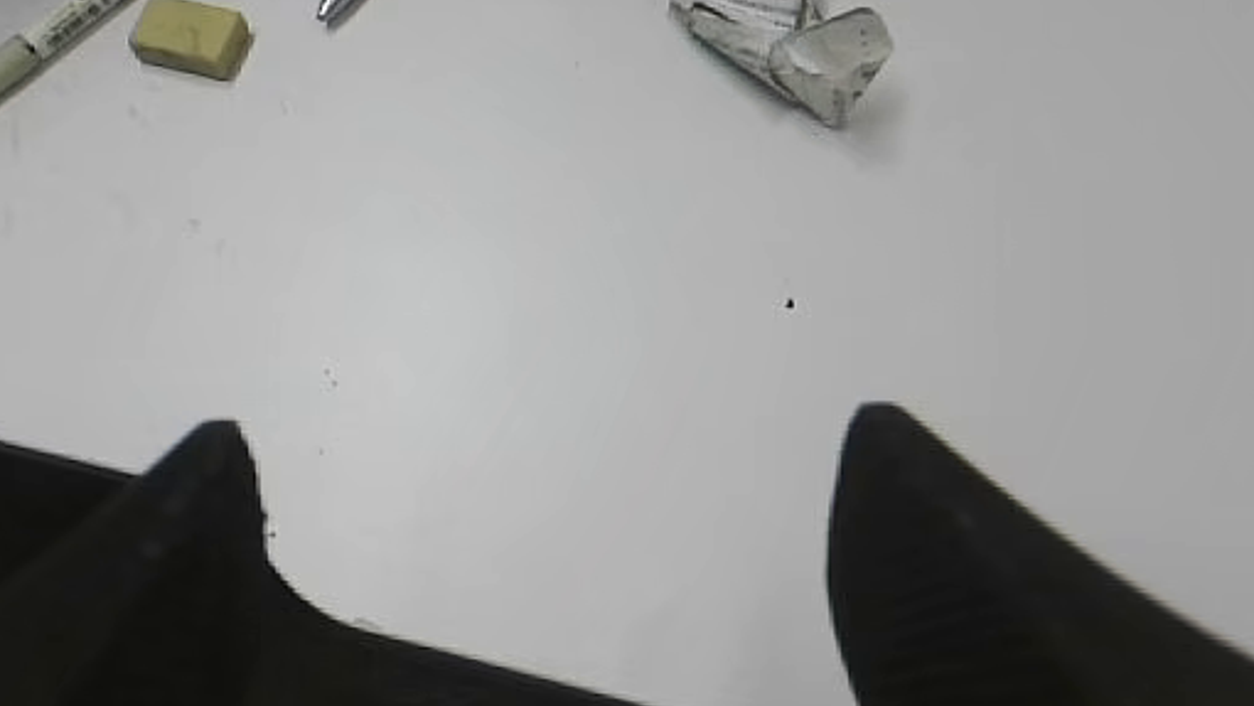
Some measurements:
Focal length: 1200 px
Q: Would you say the eraser near (x=193, y=38) is narrower than 40 mm? True or false?
A: true
Q: In which horizontal direction must the eraser near (x=193, y=38) be translated to be centred in the frame?
A: right
